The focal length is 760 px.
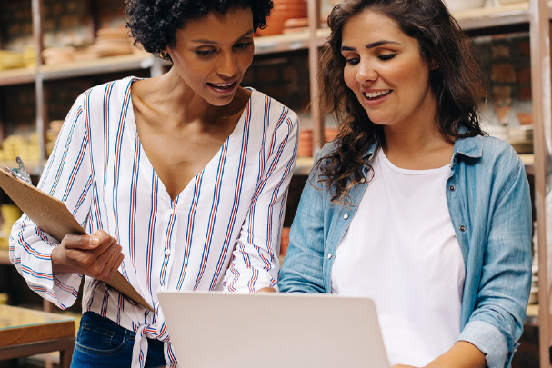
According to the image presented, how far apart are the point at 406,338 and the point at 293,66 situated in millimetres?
2253

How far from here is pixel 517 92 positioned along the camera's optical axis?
283cm

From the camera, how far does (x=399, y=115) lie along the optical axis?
1539 mm

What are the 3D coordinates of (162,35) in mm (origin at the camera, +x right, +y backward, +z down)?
(-228, -1539, -298)

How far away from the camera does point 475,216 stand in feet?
4.69

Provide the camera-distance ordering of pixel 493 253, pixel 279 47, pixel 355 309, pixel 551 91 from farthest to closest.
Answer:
pixel 279 47, pixel 551 91, pixel 493 253, pixel 355 309

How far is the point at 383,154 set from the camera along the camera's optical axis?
5.32 feet

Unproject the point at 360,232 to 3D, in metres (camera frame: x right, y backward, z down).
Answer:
(0.17, -1.54, 0.10)

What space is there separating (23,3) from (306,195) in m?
3.56

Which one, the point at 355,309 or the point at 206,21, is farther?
the point at 206,21

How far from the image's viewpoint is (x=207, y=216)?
1.55m

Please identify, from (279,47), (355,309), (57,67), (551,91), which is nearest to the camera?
(355,309)

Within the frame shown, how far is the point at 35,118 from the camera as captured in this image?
463 cm

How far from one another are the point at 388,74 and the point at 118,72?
2679 millimetres

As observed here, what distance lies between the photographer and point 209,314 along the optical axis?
1.02 m

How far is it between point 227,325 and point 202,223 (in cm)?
56

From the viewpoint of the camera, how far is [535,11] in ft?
7.54

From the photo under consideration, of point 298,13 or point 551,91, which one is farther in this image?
point 298,13

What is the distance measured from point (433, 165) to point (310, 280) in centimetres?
34

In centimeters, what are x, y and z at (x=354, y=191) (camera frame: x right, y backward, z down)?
(16, -159, 2)

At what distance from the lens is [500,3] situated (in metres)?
2.40

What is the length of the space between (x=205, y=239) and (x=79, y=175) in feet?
1.02

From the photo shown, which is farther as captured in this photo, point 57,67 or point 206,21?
point 57,67
